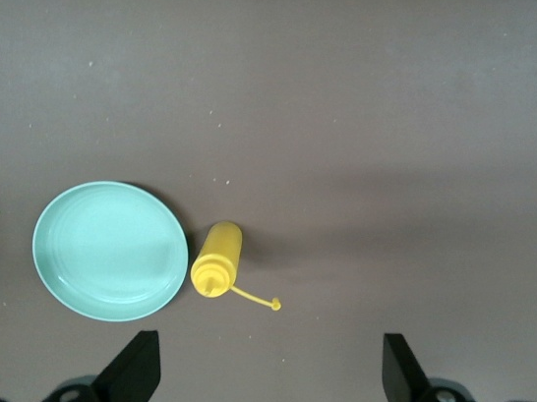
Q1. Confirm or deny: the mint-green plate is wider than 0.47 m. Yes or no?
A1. No.

